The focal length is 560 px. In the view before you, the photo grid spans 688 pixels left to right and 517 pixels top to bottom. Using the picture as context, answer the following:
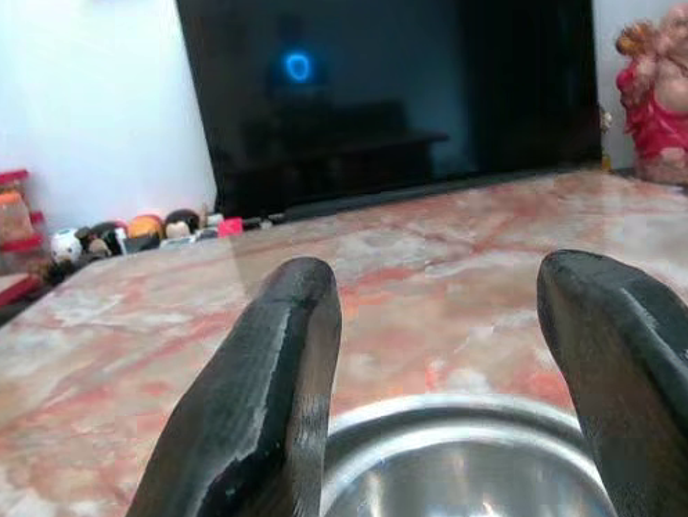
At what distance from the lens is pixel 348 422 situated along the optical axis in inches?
10.88

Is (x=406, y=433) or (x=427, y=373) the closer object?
(x=406, y=433)

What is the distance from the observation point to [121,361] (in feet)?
1.73

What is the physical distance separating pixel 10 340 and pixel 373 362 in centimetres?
45.3

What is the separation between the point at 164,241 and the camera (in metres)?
1.44

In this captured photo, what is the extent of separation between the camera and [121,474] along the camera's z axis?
0.36 meters

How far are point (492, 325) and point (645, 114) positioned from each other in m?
1.27

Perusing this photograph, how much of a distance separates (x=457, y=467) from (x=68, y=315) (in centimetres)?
59.8

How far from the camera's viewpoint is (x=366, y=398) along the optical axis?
1.258 feet

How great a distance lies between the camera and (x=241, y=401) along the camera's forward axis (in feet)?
0.20

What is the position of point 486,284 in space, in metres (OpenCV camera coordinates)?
(0.138, 0.025, 0.534)

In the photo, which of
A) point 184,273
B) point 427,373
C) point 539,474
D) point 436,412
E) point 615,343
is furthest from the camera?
point 184,273

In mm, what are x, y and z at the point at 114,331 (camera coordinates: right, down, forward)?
(-242, 77, 608)

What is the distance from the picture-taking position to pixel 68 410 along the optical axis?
45.6 centimetres

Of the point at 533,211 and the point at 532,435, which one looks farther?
the point at 533,211

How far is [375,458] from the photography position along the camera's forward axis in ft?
0.81

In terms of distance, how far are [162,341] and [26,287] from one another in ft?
1.74

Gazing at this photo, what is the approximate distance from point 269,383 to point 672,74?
1649 mm

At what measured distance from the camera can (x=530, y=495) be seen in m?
0.23

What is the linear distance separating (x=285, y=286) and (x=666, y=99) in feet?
5.28

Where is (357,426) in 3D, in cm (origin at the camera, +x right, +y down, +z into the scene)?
(0.7, 8.1, 27.2)

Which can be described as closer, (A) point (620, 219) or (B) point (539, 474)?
(B) point (539, 474)

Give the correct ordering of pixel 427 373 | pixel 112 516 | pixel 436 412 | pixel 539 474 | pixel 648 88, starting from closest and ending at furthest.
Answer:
pixel 539 474 → pixel 436 412 → pixel 112 516 → pixel 427 373 → pixel 648 88
